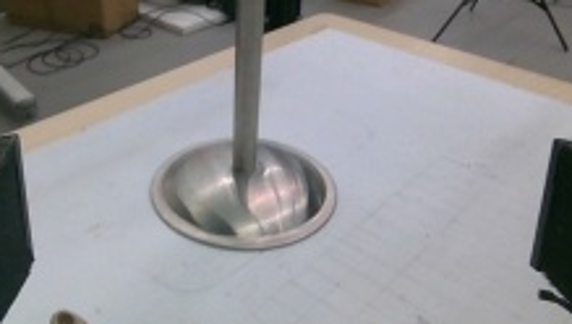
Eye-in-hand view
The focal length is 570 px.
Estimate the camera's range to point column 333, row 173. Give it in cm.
49.1 cm.
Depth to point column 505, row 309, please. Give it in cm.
37.8 cm.
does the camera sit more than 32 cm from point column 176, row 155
Yep.
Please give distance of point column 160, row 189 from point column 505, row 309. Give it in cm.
25.8 cm.
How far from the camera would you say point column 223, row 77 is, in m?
0.636 m.
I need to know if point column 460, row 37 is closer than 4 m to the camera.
Yep.
